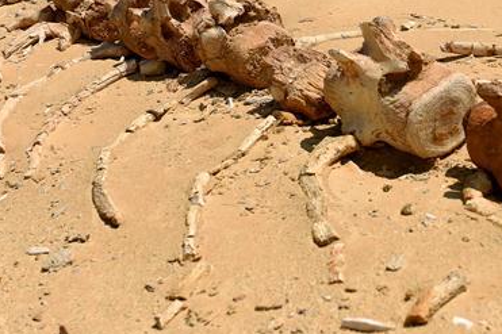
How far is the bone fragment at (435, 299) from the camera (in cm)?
268.2
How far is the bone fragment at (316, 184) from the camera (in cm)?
333.4
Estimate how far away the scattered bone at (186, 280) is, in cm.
299.2
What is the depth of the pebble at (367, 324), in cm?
266.8
